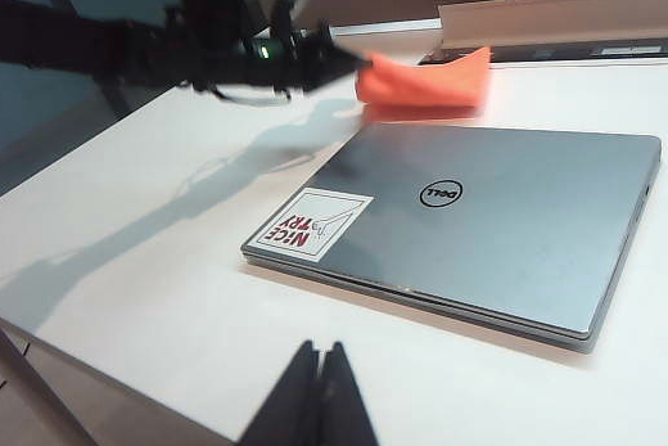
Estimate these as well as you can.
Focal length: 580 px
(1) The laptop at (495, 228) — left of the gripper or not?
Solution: no
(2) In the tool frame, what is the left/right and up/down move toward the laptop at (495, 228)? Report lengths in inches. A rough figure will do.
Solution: right by 4 in / down by 9 in
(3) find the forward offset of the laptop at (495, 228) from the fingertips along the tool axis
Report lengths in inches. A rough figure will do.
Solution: about 12 in
